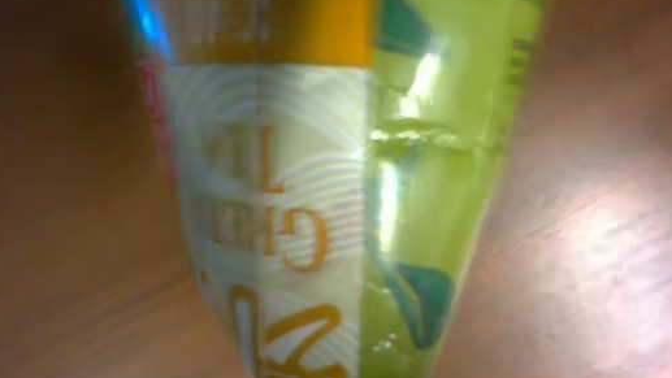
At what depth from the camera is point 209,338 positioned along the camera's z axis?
11.02 inches

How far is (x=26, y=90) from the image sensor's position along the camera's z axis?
0.251m

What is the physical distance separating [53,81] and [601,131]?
32.9cm

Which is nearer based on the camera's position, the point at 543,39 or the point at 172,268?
the point at 543,39

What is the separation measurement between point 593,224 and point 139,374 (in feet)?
1.025

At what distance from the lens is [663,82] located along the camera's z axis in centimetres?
24.4

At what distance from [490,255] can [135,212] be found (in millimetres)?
225

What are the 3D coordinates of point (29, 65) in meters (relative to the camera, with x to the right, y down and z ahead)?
(-0.181, -0.073, 0.249)

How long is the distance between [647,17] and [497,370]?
9.35 inches

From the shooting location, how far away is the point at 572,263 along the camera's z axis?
267 mm

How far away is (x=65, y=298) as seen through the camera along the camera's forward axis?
0.906 feet

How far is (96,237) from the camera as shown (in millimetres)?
268

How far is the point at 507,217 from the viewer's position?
0.261 m

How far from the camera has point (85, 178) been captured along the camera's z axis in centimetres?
26.1

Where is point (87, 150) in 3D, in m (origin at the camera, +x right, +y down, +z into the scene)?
(-0.151, -0.024, 0.258)

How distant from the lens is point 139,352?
0.283m

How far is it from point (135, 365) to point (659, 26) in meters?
0.389

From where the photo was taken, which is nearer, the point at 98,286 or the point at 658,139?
the point at 658,139

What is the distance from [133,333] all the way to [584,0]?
346 mm

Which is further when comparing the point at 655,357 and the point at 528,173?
the point at 655,357

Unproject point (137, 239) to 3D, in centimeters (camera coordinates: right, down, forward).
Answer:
(-12.5, 3.2, 26.8)
